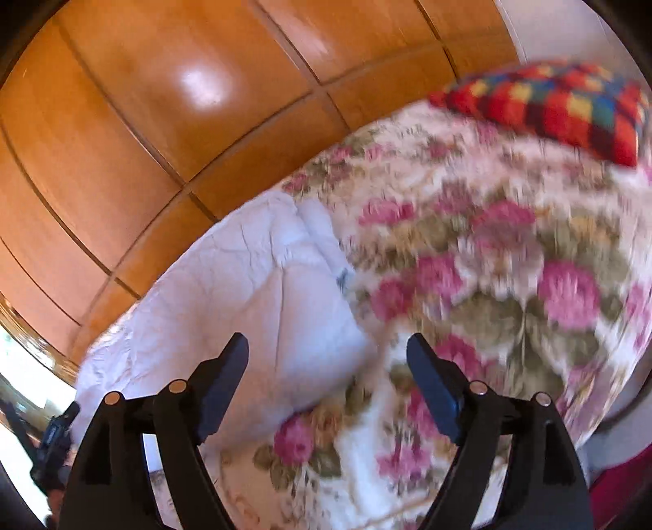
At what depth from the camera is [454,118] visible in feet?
1.136

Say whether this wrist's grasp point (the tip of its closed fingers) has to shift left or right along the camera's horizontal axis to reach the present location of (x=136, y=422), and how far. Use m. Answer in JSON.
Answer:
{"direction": "left", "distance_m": 0.063}

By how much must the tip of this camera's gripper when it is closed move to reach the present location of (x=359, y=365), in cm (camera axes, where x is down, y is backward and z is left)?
(2.9, -3.8, -2.3)

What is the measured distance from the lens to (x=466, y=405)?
6.6 cm

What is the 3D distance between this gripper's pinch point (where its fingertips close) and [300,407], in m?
0.070

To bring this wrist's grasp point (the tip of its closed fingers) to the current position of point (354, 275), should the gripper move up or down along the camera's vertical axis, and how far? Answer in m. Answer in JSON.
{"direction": "up", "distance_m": 0.034}

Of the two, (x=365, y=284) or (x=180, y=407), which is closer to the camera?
(x=180, y=407)

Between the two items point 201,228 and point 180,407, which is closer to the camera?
point 180,407

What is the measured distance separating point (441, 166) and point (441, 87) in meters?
0.456

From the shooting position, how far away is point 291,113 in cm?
48.0

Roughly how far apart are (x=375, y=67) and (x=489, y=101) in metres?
0.312

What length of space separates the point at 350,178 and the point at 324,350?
29.6 cm

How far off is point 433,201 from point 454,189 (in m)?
0.029

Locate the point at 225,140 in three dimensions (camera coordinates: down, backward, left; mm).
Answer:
(-300, -479, 225)

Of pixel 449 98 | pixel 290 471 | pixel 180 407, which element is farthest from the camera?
pixel 449 98

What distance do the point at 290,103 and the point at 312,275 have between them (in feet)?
1.560

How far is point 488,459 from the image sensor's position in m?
0.041

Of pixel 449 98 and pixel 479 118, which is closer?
pixel 479 118

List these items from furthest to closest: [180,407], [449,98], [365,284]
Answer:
[449,98] > [365,284] > [180,407]

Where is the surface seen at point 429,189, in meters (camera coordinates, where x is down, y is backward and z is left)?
(-0.095, -0.258, -0.118)

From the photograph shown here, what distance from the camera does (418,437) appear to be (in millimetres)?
117

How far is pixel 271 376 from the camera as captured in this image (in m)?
0.151

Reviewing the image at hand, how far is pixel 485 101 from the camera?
27.3cm

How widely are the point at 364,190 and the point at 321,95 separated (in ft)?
1.088

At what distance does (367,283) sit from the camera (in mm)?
215

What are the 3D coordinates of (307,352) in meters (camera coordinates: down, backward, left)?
(0.051, -0.156, 0.012)

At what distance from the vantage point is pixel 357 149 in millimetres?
432
